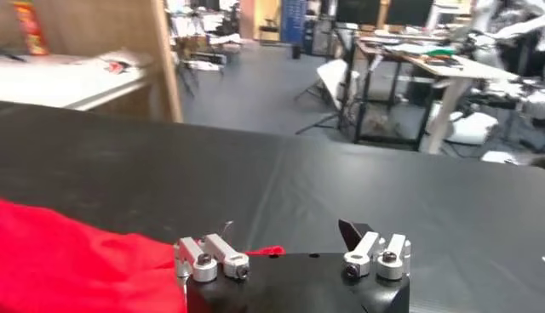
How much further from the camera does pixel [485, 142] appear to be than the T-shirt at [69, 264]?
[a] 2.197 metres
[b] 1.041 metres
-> a
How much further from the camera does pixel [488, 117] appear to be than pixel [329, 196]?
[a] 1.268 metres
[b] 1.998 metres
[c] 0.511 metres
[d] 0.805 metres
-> b
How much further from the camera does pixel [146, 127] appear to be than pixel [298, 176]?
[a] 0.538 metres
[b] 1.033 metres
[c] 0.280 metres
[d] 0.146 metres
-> d
